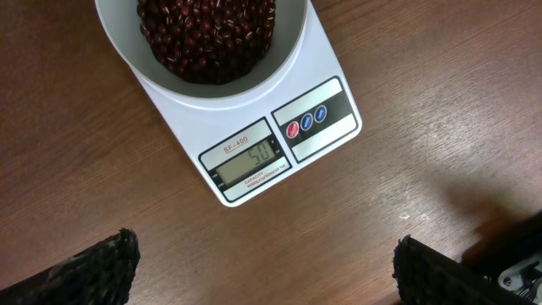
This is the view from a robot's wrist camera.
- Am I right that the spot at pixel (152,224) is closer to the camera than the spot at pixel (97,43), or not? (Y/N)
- N
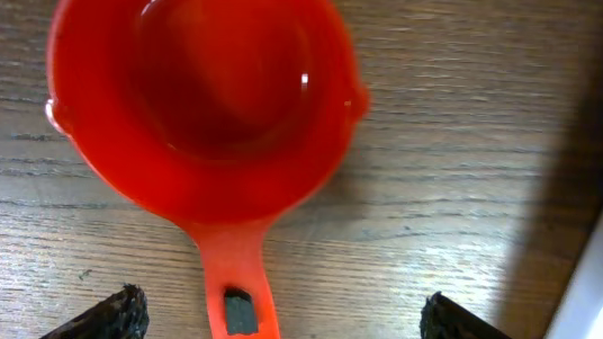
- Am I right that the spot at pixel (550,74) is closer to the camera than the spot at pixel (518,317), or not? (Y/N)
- Y
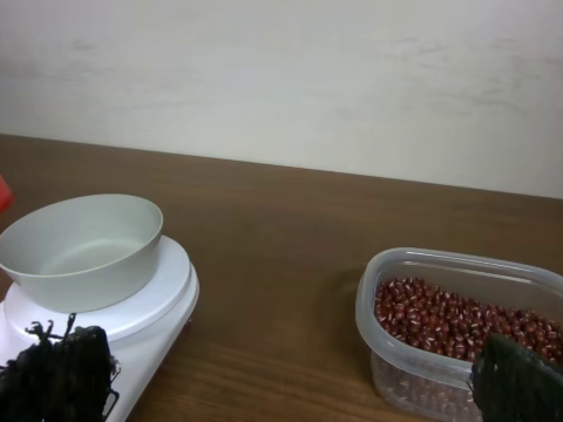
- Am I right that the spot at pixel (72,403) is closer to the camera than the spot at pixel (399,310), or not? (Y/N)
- Y
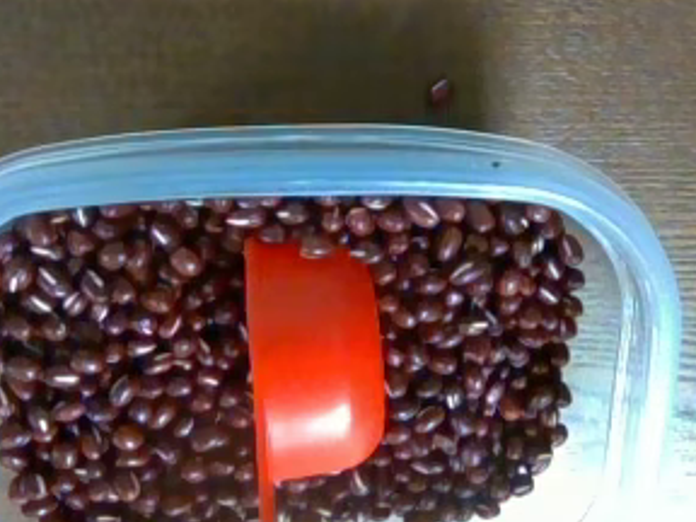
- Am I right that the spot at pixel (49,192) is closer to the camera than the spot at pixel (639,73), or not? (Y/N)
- Y
